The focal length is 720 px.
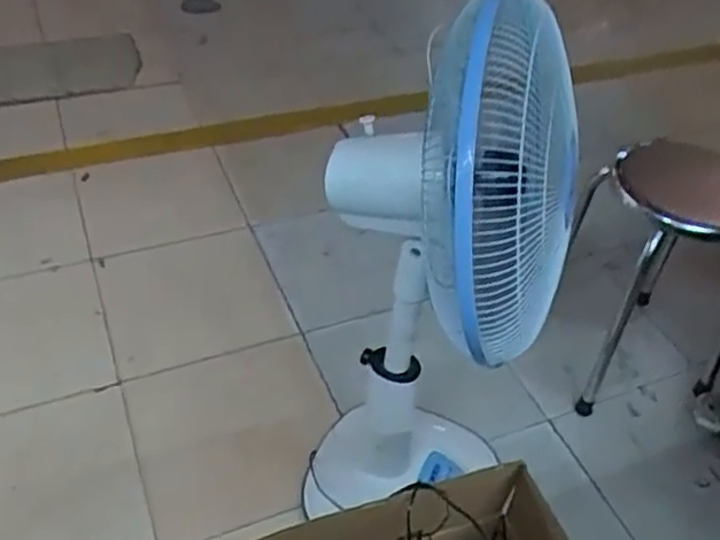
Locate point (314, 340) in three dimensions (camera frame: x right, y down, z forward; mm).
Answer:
(-110, 169, 1719)

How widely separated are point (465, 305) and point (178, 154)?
174.0 cm

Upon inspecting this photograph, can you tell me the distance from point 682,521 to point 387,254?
2.689 feet

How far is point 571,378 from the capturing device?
154.6 centimetres

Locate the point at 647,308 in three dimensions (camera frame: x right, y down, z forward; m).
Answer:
(0.692, 0.093, 1.724)

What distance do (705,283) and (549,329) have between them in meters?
0.416

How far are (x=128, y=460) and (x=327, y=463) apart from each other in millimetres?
372

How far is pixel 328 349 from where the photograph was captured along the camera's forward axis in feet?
5.713

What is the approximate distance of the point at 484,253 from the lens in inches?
26.81

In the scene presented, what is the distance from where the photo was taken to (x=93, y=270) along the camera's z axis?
1.734m

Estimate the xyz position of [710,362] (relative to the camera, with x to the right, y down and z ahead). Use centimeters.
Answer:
(75.3, 19.9, 153.7)

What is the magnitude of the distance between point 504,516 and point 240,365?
74.9 cm

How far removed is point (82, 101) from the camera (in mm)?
2339

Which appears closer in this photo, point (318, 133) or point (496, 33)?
point (496, 33)

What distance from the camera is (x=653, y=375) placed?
1.549m

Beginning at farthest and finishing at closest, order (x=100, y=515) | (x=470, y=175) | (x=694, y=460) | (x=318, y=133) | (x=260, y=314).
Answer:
1. (x=318, y=133)
2. (x=260, y=314)
3. (x=694, y=460)
4. (x=100, y=515)
5. (x=470, y=175)

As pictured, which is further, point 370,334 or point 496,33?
point 370,334

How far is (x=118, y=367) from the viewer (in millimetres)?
1579

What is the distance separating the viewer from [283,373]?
1.571m

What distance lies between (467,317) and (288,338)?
936 mm

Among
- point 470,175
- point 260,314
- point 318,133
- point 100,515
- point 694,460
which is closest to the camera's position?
point 470,175

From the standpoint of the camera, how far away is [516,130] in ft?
2.176

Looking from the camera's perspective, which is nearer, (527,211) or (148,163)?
(527,211)
